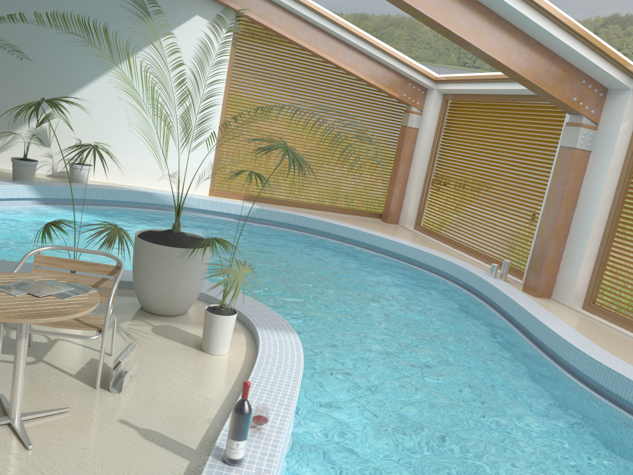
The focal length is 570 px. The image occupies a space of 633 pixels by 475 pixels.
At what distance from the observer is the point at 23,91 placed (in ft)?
33.4

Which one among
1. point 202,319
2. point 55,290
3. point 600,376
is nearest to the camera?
point 55,290

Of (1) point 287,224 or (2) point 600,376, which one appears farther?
(1) point 287,224

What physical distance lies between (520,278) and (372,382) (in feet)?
17.2

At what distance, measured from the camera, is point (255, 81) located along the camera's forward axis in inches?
468

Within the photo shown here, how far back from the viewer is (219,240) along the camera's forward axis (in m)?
4.32

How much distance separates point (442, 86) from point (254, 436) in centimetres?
1005

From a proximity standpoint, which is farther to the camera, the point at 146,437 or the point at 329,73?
the point at 329,73

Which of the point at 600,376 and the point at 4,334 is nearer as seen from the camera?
the point at 4,334

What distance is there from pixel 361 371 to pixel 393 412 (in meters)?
0.71

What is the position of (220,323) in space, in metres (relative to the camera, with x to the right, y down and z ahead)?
(-0.71, 0.64, 4.23)

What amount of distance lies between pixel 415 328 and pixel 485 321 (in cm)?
137

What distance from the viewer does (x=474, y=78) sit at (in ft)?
34.6

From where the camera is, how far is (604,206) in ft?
25.4

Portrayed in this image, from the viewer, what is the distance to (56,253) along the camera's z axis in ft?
22.7

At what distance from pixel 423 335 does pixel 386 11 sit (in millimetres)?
13688

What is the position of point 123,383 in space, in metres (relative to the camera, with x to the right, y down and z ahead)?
(-1.18, 0.90, 3.49)

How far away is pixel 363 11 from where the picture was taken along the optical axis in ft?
58.2

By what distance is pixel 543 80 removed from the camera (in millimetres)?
7407

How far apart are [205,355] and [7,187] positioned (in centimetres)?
612

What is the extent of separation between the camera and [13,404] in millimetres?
2972

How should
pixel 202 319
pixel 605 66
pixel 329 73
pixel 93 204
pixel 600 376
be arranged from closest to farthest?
1. pixel 202 319
2. pixel 600 376
3. pixel 605 66
4. pixel 93 204
5. pixel 329 73

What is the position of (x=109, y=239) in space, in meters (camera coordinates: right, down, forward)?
(-1.48, 0.01, 4.07)
